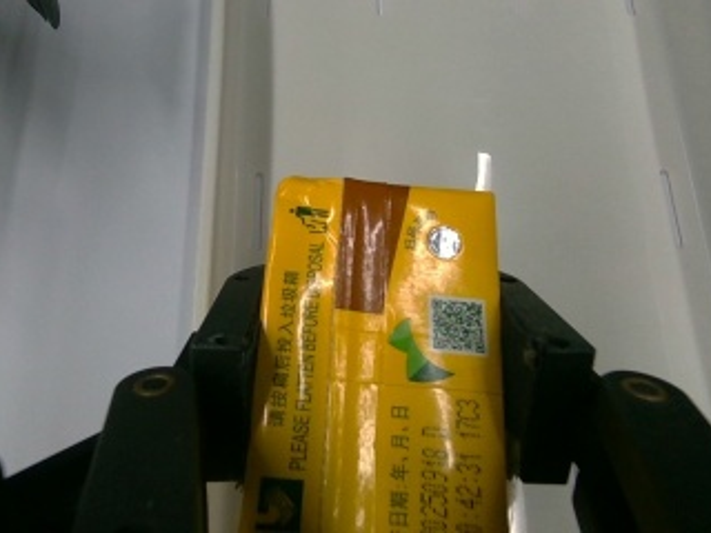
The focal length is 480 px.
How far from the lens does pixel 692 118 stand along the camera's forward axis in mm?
218

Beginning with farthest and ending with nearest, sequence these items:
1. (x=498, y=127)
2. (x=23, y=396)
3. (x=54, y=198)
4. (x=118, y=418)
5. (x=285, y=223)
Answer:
(x=498, y=127) > (x=54, y=198) > (x=23, y=396) > (x=285, y=223) > (x=118, y=418)

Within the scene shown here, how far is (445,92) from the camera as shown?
229mm

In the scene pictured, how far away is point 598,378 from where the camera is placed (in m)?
0.072

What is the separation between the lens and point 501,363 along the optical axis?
0.083m

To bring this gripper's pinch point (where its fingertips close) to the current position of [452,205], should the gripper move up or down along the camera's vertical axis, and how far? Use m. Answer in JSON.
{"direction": "up", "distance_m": 0.018}

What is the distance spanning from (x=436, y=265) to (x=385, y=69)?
171mm

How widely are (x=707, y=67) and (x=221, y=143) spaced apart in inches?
7.97

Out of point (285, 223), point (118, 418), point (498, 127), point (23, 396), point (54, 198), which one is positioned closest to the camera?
point (118, 418)

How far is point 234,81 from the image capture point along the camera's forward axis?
0.196 meters

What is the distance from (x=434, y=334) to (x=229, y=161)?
0.129 m

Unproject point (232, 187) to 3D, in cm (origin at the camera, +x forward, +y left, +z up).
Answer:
(18.4, 4.8, 3.1)

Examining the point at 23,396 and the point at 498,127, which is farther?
the point at 498,127

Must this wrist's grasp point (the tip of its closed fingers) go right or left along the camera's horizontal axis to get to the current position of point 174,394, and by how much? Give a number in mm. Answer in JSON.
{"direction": "left", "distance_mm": 25}

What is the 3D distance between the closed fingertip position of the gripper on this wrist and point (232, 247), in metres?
0.084

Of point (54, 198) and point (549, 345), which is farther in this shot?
point (54, 198)

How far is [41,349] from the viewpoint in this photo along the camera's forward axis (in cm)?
18.3

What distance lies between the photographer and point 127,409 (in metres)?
0.060

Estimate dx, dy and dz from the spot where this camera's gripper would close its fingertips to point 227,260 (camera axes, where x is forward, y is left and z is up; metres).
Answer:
(0.062, 0.048, 0.009)

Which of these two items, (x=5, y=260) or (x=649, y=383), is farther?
(x=5, y=260)

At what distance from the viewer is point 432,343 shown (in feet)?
0.271

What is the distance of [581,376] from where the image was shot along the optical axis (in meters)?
0.073

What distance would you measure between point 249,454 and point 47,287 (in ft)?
0.526

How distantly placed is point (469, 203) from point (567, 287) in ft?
0.432

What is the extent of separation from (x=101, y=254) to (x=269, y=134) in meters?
0.089

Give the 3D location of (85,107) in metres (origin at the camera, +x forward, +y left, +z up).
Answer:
(0.213, 0.124, 0.073)

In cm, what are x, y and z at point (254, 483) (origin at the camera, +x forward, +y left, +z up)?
(7.4, 1.6, -3.4)
